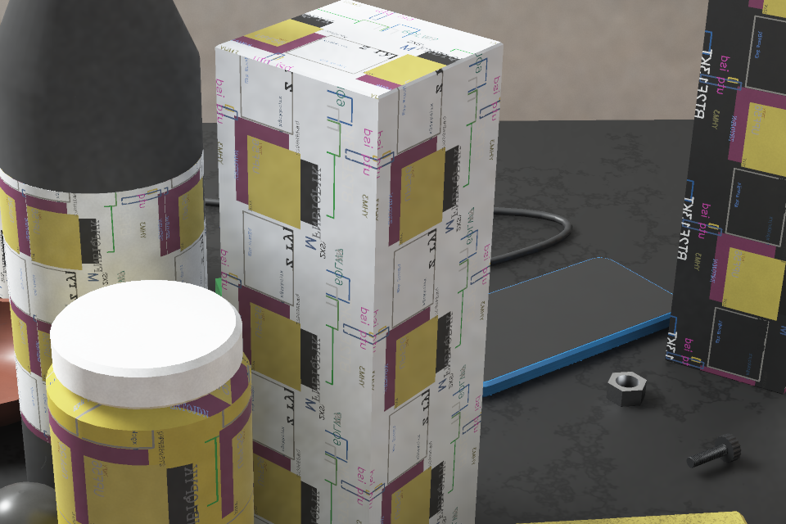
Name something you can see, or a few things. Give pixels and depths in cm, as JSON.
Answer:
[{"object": "nut", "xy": [626, 389], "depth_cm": 72.2}, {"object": "phone", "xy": [567, 320], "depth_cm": 77.7}]

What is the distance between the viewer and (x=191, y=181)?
23.04 inches

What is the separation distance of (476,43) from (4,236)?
19.2 centimetres

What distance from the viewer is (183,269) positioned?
23.40 inches

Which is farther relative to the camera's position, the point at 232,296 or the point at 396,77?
the point at 232,296

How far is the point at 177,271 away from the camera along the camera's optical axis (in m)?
0.591

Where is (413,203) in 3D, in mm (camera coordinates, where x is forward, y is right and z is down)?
(534, 7, -20)

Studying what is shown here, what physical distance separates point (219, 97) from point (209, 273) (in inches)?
11.52

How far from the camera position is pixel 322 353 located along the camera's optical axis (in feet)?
1.833

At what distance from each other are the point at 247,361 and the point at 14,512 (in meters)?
0.114

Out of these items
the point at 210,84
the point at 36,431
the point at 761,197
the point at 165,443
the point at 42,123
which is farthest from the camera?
the point at 210,84

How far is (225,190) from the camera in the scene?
0.560 m

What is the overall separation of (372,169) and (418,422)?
114 millimetres

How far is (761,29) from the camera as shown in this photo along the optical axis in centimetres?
67.2

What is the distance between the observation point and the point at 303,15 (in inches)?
22.30

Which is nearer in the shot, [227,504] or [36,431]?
[227,504]

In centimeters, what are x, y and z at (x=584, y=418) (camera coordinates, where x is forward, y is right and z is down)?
(71.5, 8.6, 7.0)

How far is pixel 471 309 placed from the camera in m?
0.586
